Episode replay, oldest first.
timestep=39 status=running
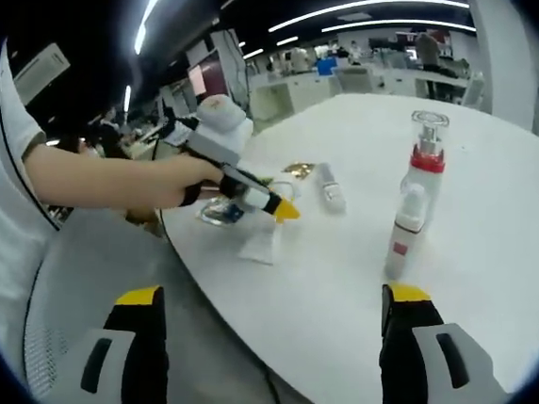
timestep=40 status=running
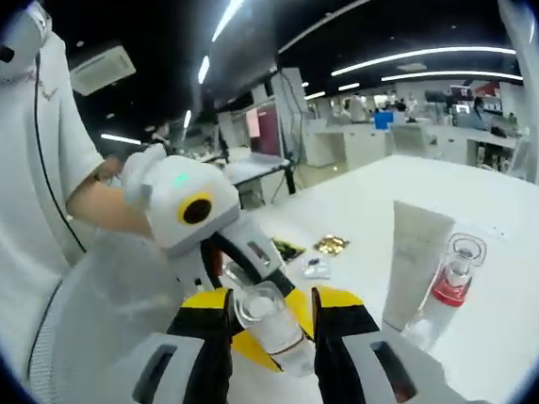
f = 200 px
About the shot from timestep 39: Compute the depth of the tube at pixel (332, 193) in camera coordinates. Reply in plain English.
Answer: 31.0 cm from the camera.
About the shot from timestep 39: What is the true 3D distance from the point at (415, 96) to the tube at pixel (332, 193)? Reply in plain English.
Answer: 225.7 cm or so.
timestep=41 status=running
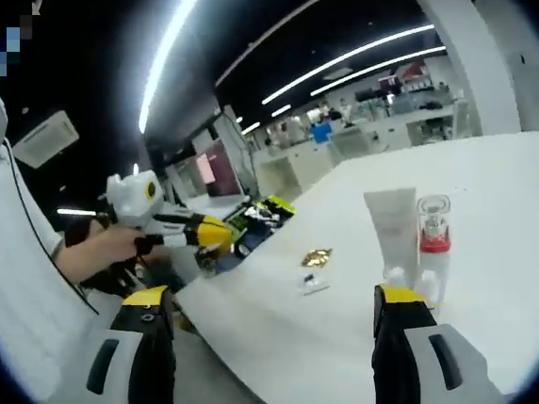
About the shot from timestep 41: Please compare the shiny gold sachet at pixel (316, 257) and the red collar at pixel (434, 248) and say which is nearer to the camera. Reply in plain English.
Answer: The red collar, I think.
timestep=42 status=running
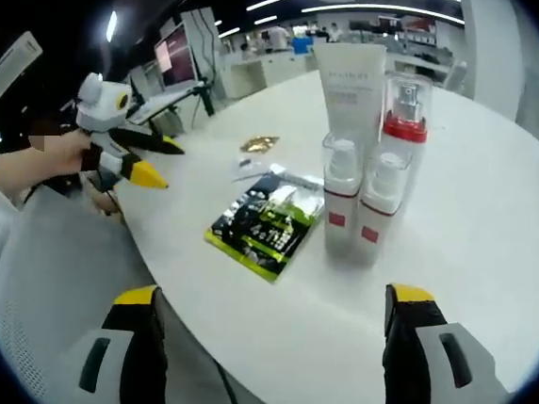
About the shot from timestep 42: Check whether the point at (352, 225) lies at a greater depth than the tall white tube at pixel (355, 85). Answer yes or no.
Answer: Yes
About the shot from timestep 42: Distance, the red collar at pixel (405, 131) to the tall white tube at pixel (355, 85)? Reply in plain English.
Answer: Around 5.3 cm, point to point.
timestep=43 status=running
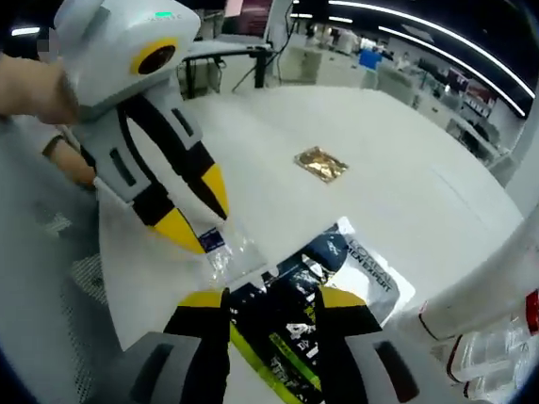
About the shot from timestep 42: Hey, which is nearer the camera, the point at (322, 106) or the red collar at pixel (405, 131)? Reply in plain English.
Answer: That would be the red collar at pixel (405, 131).
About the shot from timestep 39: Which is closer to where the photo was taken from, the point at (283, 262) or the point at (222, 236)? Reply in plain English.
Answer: The point at (283, 262), by the look of it.
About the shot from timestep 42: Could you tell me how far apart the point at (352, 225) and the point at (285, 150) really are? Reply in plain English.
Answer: Roughly 24.2 cm.
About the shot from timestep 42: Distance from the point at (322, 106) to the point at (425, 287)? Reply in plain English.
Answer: They're about 50.7 cm apart.
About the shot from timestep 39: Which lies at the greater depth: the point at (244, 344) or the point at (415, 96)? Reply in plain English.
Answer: The point at (415, 96), by depth.
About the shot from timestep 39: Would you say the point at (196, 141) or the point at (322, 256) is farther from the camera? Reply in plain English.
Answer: It's the point at (322, 256).
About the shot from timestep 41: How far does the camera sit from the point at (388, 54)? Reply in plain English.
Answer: Its depth is about 321.7 cm.
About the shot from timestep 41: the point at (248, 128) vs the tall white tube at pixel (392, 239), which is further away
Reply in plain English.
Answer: That would be the point at (248, 128).
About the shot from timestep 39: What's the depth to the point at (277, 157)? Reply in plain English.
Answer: Somewhere near 53.7 cm.
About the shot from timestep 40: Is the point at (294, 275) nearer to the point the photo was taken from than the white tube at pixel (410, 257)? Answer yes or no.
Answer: No
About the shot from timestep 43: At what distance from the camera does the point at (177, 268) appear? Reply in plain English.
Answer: About 15.9 cm from the camera.
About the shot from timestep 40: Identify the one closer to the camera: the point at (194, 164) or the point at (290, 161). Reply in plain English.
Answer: Looks like the point at (194, 164).
